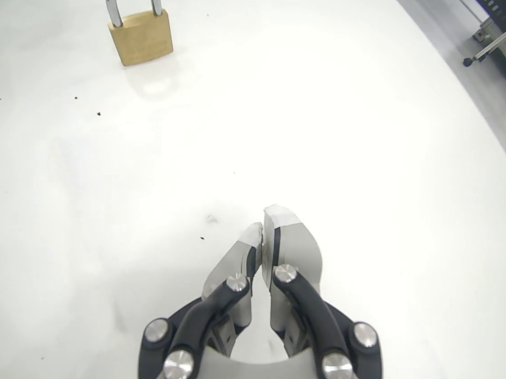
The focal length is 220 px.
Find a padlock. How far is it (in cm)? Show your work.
Position in the image: (141, 36)
Opposite edges: (109, 32), (169, 23)
Span in pixels = sqrt((169 - 109)**2 + (32 - 23)**2) = 61 px
Physical span ~ 4.4 cm
Distance from the camera = focal length * physical span / span in pixels = 220 * 4.4 / 61 = 15.9 cm
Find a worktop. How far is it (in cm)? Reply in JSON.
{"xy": [365, 130], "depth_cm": 19.6}
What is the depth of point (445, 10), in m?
1.60
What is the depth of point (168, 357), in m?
0.06
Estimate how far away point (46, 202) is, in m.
0.13
